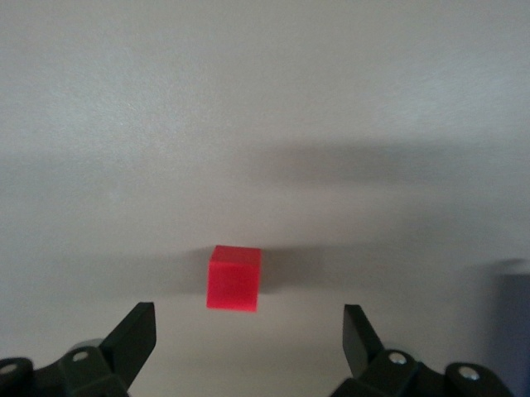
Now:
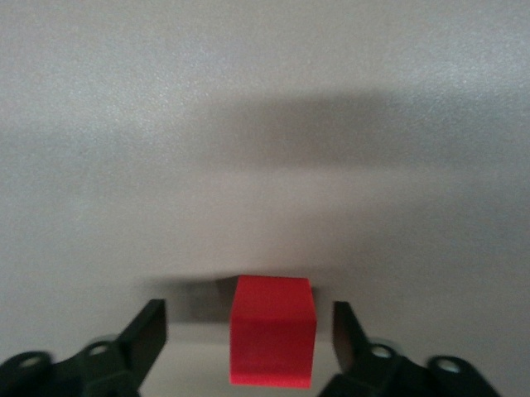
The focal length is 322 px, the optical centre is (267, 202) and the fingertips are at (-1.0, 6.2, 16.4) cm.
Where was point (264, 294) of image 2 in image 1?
[231, 254]
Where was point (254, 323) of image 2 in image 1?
[223, 269]
